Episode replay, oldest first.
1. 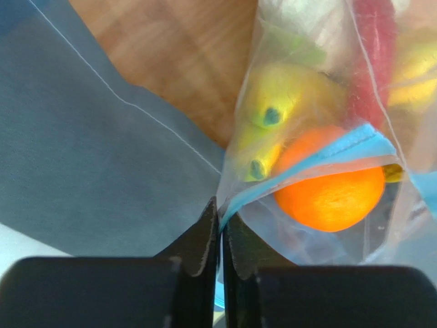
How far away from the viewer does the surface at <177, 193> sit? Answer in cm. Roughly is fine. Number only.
17

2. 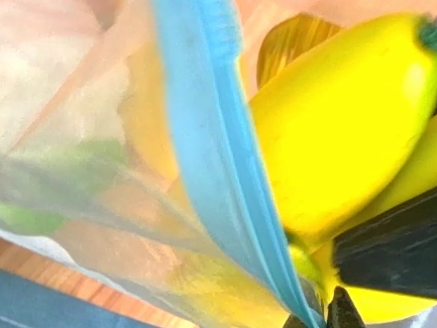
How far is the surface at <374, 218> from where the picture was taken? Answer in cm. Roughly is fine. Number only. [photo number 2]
13

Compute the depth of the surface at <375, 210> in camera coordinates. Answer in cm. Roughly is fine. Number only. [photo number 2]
13

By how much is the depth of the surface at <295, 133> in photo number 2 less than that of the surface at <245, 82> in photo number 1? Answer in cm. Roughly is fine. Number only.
14

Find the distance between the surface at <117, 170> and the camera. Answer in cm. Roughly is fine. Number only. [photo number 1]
14

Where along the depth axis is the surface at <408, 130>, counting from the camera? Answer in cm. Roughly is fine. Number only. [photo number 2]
12

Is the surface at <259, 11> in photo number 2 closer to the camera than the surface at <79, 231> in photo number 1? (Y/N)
N

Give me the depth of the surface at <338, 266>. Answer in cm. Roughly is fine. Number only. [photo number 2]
13

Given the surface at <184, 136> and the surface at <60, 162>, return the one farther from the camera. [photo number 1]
surface at <184, 136>

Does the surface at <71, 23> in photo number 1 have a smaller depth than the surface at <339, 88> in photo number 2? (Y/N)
N

